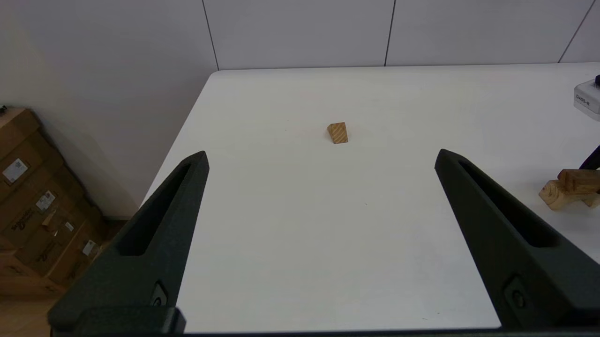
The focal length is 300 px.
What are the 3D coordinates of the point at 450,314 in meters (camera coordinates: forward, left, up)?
(0.304, -0.148, -0.144)

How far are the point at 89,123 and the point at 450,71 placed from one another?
99.3 cm

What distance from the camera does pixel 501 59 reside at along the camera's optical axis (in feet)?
2.317

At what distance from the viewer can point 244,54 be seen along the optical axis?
0.713 meters

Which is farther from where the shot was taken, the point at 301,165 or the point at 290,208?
the point at 301,165

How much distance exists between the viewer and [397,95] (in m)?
0.619

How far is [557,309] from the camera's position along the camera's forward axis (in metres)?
0.064

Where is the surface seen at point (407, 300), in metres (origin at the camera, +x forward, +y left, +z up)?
(0.316, -0.108, -0.135)

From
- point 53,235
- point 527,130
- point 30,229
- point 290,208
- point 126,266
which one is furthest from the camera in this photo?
point 53,235

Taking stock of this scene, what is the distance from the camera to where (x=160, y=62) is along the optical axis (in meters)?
0.734

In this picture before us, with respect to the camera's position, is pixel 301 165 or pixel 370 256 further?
pixel 301 165

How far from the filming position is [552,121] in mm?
546

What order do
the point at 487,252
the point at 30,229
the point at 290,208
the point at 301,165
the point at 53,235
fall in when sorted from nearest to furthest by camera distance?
the point at 487,252
the point at 290,208
the point at 301,165
the point at 30,229
the point at 53,235

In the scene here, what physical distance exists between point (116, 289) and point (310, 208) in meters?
0.351

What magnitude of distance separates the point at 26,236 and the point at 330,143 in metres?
1.009

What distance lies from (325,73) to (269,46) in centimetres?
14.3

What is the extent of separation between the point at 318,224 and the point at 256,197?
3.85 inches

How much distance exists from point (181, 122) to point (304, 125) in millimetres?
473

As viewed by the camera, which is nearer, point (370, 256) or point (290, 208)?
point (370, 256)

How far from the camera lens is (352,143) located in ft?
1.665

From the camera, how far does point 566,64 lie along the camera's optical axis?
28.03 inches

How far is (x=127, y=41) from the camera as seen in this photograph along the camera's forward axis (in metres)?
0.703

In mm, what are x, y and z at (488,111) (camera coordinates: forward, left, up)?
(571, -350, 117)
